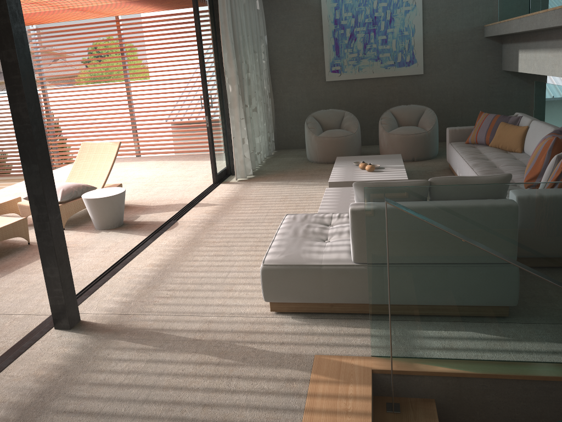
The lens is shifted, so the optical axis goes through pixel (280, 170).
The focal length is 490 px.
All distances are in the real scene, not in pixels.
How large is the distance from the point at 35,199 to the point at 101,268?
1.43 meters

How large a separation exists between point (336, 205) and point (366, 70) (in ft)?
15.3

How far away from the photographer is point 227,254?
4.38 metres

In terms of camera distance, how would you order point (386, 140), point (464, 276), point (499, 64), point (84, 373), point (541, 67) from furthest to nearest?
point (499, 64) > point (386, 140) > point (541, 67) > point (84, 373) > point (464, 276)

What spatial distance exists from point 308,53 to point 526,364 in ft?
23.3

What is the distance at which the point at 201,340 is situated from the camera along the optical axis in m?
3.02

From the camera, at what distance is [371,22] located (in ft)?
27.9

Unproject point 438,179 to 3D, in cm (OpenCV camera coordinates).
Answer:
(98, 6, 300)

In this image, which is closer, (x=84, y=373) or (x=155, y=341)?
(x=84, y=373)

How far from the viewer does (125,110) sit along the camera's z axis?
668 inches

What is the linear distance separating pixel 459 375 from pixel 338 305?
0.87 metres

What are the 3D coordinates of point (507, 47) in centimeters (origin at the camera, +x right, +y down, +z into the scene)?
(371, -201, 796)

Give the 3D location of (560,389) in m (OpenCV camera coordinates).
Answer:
(1.41, 1.11, 2.45)

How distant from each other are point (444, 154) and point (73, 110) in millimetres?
14273

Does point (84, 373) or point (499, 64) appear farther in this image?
point (499, 64)

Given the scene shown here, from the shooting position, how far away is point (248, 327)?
3.13 meters

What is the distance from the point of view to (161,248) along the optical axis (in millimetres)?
4666

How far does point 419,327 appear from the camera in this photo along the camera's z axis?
263 cm

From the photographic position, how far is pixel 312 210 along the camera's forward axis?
17.9 ft

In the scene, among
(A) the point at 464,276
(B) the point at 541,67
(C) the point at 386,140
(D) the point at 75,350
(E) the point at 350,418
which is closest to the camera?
(E) the point at 350,418

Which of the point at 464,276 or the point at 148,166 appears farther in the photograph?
the point at 148,166

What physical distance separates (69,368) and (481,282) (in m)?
2.37

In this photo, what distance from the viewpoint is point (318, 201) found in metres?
5.77
